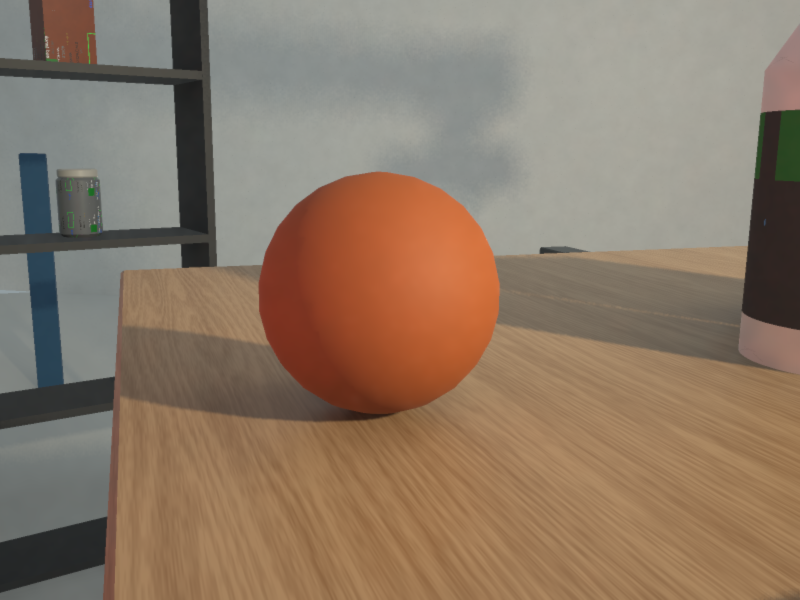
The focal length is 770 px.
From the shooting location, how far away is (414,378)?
0.193 m

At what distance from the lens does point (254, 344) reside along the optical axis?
29.3 cm

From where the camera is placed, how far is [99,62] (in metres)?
3.937

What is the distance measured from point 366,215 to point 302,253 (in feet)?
0.060

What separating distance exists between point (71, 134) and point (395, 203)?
14.100 ft

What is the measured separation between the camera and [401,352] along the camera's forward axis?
7.36 inches

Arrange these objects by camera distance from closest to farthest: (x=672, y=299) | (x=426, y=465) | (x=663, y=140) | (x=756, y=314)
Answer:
(x=426, y=465)
(x=756, y=314)
(x=672, y=299)
(x=663, y=140)

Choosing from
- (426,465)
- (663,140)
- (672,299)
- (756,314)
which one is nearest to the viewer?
(426,465)

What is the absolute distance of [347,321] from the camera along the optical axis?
0.184 m

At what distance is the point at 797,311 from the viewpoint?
25.7 centimetres

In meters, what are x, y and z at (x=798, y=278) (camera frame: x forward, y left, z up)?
(0.256, -0.132, 0.007)

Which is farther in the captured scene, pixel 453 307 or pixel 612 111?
pixel 612 111

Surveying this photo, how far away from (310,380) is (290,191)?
3.748 m

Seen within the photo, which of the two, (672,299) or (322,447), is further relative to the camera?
(672,299)

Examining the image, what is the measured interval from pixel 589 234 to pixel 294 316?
3.563m

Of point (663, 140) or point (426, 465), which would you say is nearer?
point (426, 465)

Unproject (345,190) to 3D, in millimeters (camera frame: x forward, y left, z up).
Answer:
(197, 14, 28)

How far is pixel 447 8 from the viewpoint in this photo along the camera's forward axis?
355.7 cm

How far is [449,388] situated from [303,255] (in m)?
0.053

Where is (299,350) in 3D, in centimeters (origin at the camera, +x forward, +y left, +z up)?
(19.3, 2.5, -1.3)

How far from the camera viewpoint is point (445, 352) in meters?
0.192

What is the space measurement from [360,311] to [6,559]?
1562 millimetres

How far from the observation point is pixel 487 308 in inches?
7.85
